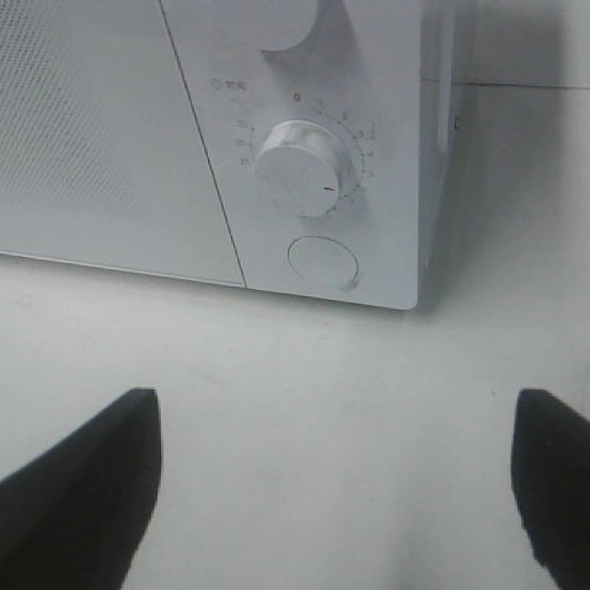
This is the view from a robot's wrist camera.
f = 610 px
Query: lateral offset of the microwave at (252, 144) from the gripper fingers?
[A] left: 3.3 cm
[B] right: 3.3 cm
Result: A
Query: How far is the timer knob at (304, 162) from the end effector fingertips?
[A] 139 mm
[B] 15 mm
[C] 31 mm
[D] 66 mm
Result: A
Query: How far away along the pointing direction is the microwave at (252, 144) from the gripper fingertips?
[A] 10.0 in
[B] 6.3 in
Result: B
